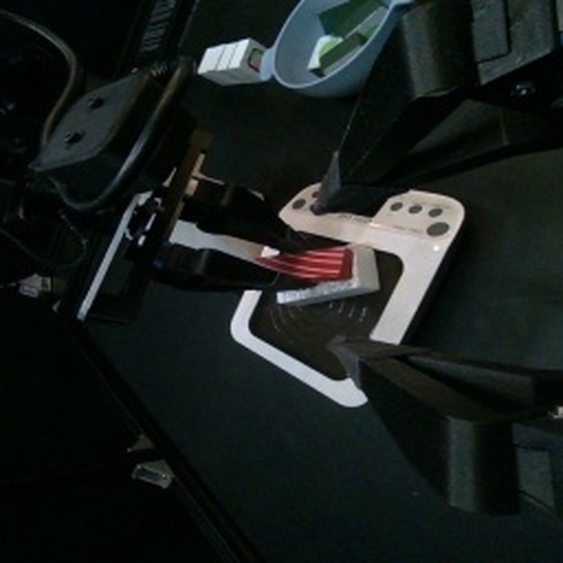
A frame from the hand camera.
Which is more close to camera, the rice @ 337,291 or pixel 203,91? rice @ 337,291
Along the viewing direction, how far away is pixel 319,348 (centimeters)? 30.3
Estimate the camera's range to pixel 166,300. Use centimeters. 51.5
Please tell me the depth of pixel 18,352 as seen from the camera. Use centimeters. 58.2
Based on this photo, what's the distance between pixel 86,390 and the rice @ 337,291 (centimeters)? 41.2
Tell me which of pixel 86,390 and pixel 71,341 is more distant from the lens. pixel 71,341
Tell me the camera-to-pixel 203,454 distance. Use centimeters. 41.8
